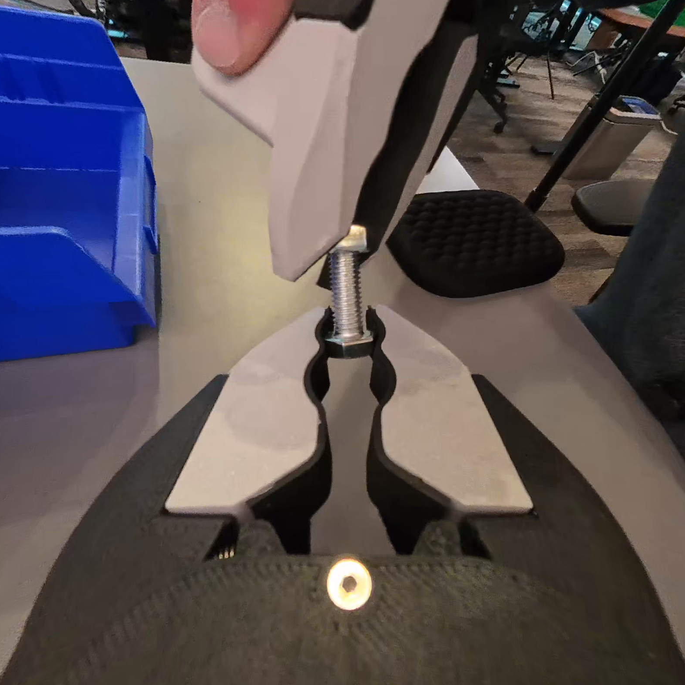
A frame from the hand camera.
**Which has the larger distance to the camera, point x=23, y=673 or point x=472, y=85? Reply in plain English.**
My answer is point x=472, y=85.

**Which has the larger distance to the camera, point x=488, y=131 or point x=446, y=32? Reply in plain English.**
My answer is point x=488, y=131.

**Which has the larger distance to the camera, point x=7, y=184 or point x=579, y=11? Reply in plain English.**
My answer is point x=579, y=11.

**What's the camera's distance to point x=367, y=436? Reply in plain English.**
Point x=367, y=436 sits about 22.0 cm away.

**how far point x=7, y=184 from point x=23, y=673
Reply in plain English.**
~35.9 cm

